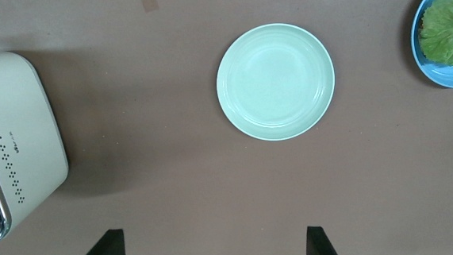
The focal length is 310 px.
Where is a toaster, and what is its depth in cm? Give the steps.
Location: (24, 161)
Endpoints: (24, 59), (24, 218)
Apparent span = 218 − 59 = 159 px
Actual span ≈ 24.7 cm
Distance = focal length × actual span / apparent span = 310 × 24.7 / 159 = 48.2 cm
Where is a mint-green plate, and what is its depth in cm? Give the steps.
Location: (276, 76)
Endpoints: (216, 82), (334, 82)
Apparent span = 334 − 216 = 118 px
Actual span ≈ 20.0 cm
Distance = focal length × actual span / apparent span = 310 × 20.0 / 118 = 52.5 cm
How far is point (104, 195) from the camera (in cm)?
59.4
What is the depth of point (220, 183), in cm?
59.4
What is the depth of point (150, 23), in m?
0.51
